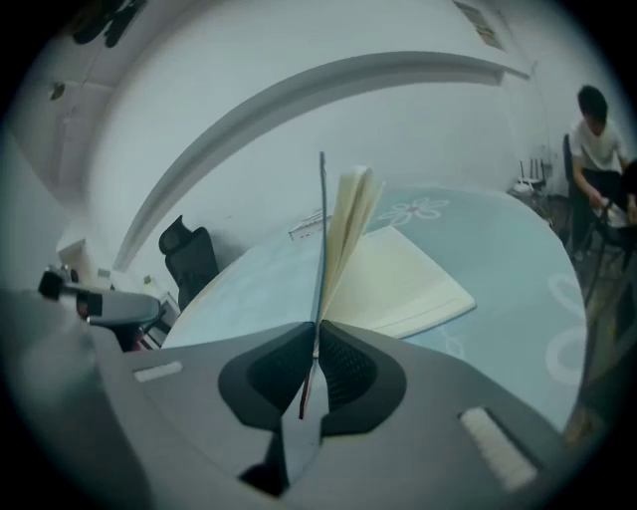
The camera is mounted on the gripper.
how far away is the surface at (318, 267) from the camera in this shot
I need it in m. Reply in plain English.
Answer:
The surface at (318, 267) sits about 0.273 m away.
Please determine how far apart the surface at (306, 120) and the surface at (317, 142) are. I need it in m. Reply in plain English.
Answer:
My estimate is 0.162 m.
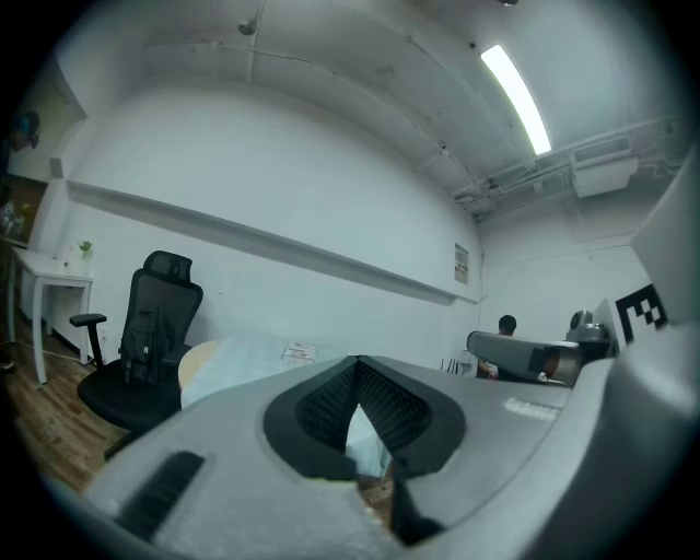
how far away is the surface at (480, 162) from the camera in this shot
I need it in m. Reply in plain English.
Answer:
The surface at (480, 162) sits about 1.580 m away.
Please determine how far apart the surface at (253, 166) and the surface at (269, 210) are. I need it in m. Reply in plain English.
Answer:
My estimate is 0.431 m.
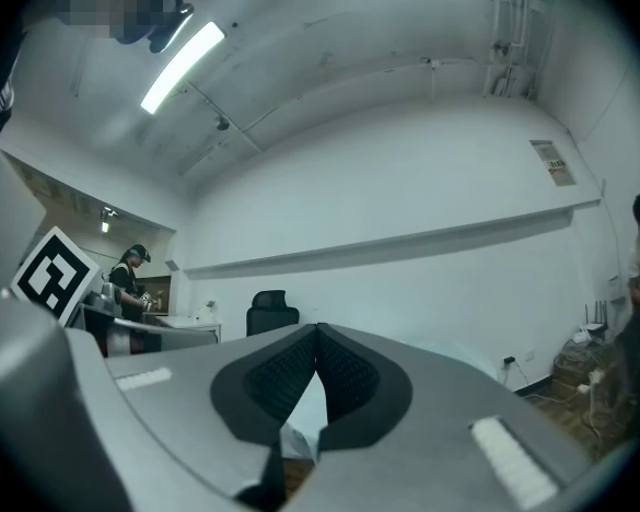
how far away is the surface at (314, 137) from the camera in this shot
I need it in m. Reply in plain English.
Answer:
The surface at (314, 137) sits about 1.758 m away.
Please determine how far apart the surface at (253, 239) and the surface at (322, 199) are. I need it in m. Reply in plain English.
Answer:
My estimate is 0.889 m.
